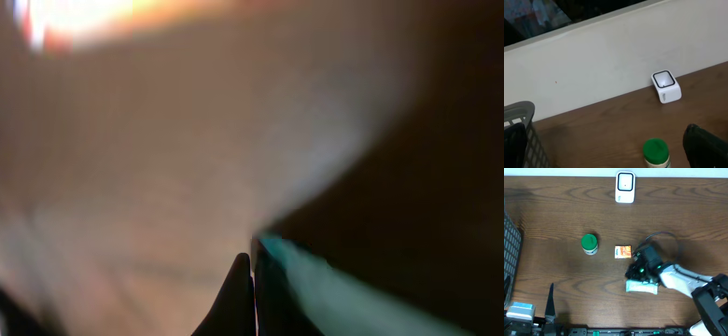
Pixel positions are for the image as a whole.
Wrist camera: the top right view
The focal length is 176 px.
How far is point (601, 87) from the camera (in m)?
0.81
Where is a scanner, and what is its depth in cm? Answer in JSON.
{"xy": [666, 86], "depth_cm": 69.2}
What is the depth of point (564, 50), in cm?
72.5
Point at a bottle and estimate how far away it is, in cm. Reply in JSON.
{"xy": [656, 153], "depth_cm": 44.3}
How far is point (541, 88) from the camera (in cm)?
78.1
